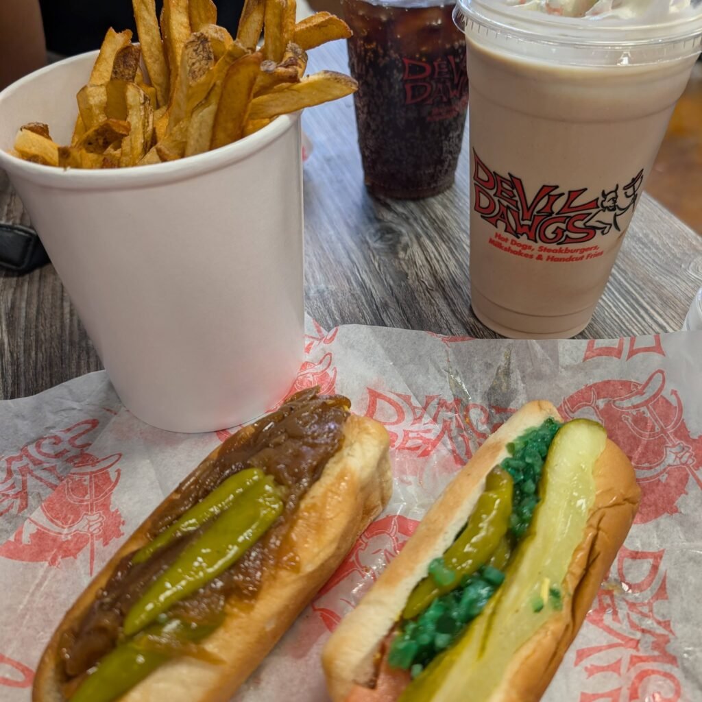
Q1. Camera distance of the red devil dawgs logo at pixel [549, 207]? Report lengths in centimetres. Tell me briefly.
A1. Its depth is about 39.0 cm.

